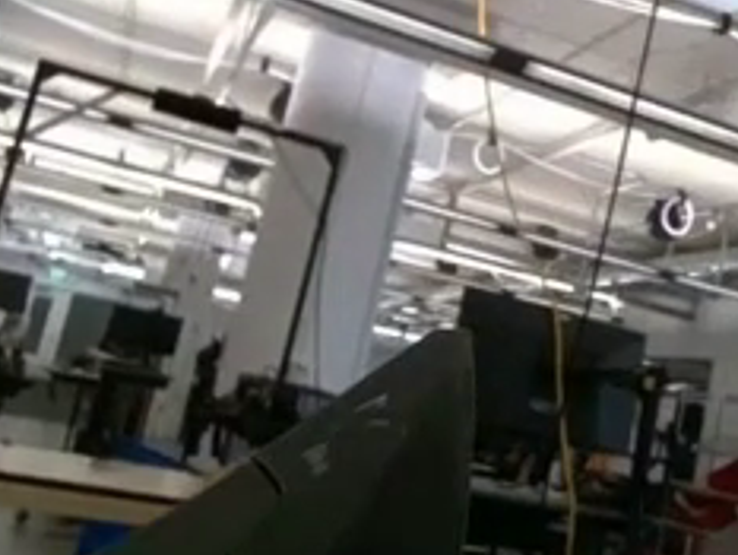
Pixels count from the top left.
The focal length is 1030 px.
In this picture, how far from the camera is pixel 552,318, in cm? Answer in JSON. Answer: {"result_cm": 273.9}
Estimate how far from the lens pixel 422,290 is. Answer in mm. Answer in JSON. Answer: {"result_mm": 5345}
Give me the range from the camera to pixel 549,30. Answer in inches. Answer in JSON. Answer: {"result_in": 169.3}
